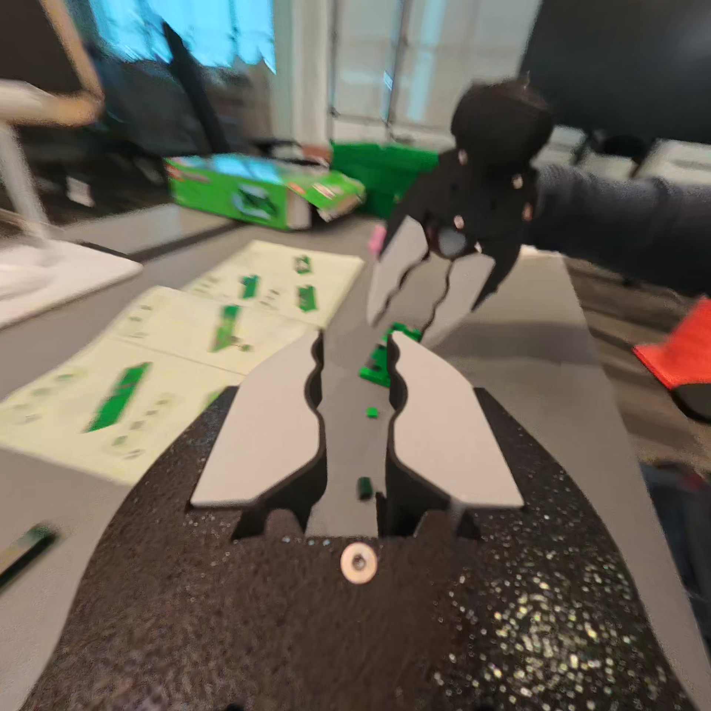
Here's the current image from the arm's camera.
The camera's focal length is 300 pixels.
Q: distance between the spot at column 401, row 476 and the spot at column 383, row 360? Report lengths in mm. -> In the real scene, the spot at column 401, row 476 and the spot at column 383, row 360 are separated by 217 millimeters, point to point.
Is the spot at column 79, row 107 in excess of 130 millimeters from the lens? (Y/N) -> Y
I need to know which is nearer the camera, the spot at column 341, row 65 or the spot at column 547, row 36. -> Looking at the spot at column 341, row 65 and the spot at column 547, row 36, what sits nearer the lens is the spot at column 547, row 36.
the spot at column 133, row 328 vs the spot at column 401, row 476, which is further away -> Of the spot at column 133, row 328 and the spot at column 401, row 476, the one with the larger depth is the spot at column 133, row 328.
How far does the spot at column 383, row 360 lie from the point of view of this shot? Report lengths in mm. -> From the lens, the spot at column 383, row 360 is about 286 millimeters away.
